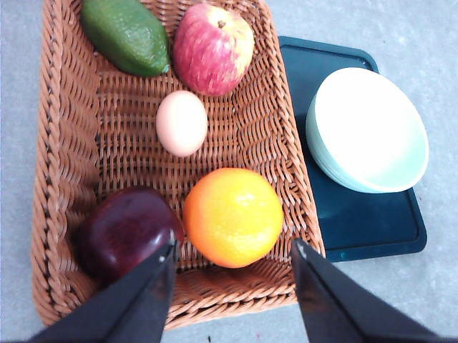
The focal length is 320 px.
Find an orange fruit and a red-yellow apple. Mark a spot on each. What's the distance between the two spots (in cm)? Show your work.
Orange fruit: at (232, 214), depth ~ 23.2 cm
Red-yellow apple: at (213, 46), depth ~ 26.6 cm
Offset in the image plane ~ 13.4 cm
Depth offset = 26.6 - 23.2 = 3.4 cm
Straight-line distance = sqrt(offset in the image plane**2 + depth offset**2) = sqrt(13.4**2 + 3.4**2) = 13.8 cm
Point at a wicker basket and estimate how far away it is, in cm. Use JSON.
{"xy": [99, 148], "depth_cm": 27.3}
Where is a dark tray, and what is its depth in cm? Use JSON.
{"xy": [363, 225], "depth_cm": 35.6}
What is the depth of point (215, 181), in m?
0.242
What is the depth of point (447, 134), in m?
0.466
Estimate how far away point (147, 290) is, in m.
0.089
